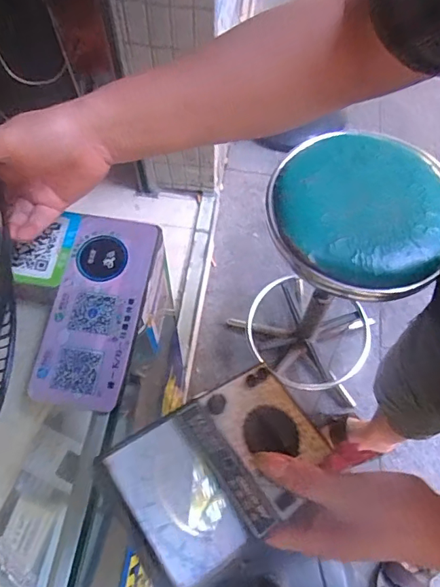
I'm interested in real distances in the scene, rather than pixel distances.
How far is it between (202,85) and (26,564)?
1.733ft

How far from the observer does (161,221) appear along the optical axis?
161.9 centimetres

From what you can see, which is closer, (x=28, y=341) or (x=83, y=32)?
(x=28, y=341)

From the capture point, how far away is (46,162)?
1.389 feet

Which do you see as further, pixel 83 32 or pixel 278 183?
pixel 83 32

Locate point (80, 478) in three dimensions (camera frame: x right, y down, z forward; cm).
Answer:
(-12.5, 16.5, 42.3)

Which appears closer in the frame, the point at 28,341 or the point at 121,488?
the point at 121,488

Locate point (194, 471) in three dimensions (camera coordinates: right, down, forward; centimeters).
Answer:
(-1.8, 12.6, 33.6)

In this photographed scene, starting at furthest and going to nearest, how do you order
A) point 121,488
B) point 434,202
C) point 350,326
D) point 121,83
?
point 350,326 → point 434,202 → point 121,83 → point 121,488

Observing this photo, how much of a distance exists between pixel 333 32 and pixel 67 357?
0.37 metres

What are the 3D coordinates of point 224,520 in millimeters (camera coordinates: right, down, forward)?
(3, 154, 322)

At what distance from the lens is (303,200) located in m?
0.77

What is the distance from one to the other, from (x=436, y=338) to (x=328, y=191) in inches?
11.06

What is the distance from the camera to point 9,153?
406 mm

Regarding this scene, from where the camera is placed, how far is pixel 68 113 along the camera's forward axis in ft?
1.35

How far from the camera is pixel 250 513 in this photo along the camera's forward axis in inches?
12.88

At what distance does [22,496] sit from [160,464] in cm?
28.6

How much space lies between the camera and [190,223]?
1.63 meters

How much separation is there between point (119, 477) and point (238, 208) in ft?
4.98

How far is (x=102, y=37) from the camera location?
129.2cm

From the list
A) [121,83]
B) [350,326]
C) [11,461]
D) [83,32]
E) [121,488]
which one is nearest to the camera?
[121,488]

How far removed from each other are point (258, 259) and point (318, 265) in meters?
0.93

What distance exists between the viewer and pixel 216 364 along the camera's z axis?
4.924ft
